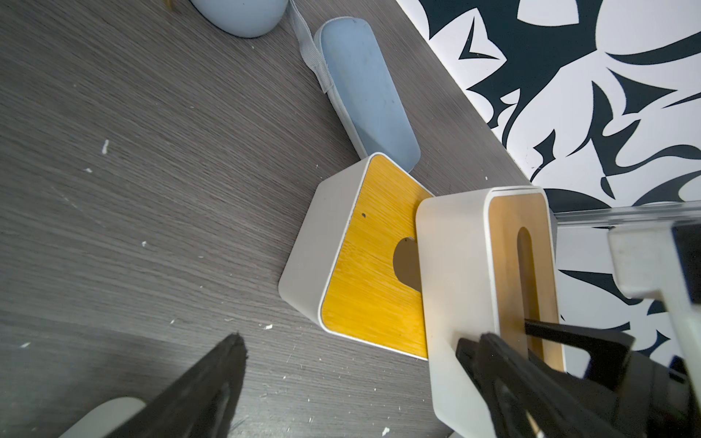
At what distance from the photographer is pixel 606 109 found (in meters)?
0.458

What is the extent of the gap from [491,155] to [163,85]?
1.767 ft

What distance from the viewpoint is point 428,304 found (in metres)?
0.196

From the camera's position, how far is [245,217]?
219mm

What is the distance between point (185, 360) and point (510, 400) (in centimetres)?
21.3

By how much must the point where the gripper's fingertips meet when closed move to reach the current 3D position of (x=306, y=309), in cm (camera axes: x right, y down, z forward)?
(-3.4, 1.2, 7.0)

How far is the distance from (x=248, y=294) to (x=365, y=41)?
268 mm

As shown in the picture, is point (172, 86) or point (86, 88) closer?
point (86, 88)

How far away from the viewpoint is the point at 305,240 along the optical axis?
219 mm

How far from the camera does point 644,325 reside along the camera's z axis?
21.76 inches

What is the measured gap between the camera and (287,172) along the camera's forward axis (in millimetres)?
245

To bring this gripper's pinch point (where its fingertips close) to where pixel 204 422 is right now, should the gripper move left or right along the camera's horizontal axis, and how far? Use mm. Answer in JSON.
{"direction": "left", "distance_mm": 50}

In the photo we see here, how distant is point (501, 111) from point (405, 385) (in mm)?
525

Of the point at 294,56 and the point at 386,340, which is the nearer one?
the point at 386,340

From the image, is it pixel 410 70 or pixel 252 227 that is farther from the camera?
pixel 410 70

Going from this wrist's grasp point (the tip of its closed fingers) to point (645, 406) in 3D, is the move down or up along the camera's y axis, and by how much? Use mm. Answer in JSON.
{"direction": "down", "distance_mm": 31}

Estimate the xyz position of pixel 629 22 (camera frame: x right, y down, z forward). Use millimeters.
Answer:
(388, -251, 346)

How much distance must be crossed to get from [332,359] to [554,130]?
23.98 inches

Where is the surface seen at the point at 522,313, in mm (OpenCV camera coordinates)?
(118, 69, 175)

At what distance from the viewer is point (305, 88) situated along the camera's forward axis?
0.874 feet

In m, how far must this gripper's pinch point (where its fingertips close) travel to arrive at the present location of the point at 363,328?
0.078

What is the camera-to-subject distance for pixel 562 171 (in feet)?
2.018

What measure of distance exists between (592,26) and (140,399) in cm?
65.5

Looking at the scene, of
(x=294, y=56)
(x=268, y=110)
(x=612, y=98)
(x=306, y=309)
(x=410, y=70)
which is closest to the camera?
(x=306, y=309)

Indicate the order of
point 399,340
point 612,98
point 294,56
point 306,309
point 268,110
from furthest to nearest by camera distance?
1. point 612,98
2. point 294,56
3. point 268,110
4. point 399,340
5. point 306,309

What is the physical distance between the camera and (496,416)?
3.37 inches

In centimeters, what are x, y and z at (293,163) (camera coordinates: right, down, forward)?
(-6.5, -4.6, 25.0)
